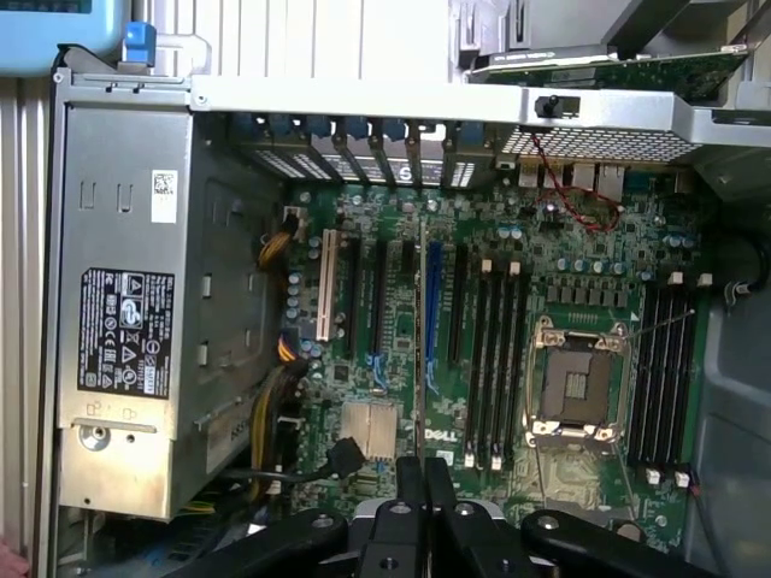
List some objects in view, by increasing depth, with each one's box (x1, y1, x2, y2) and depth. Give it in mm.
green circuit board: [472, 47, 748, 102], 296 mm
black cable connector: [286, 358, 310, 379], 318 mm
black cable connector: [279, 213, 300, 237], 323 mm
black cable connector: [220, 437, 366, 484], 330 mm
green circuit board: [284, 170, 716, 550], 359 mm
green motherboard: [284, 169, 716, 552], 365 mm

